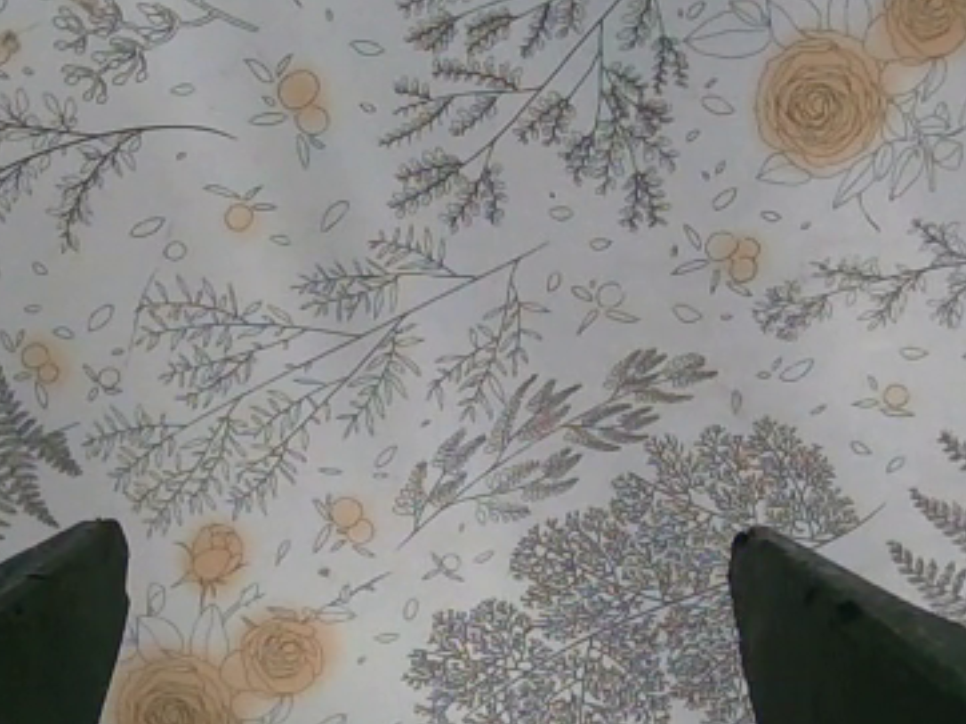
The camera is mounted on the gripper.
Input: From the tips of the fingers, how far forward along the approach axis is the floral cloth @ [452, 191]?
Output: Estimated 0.176 metres.
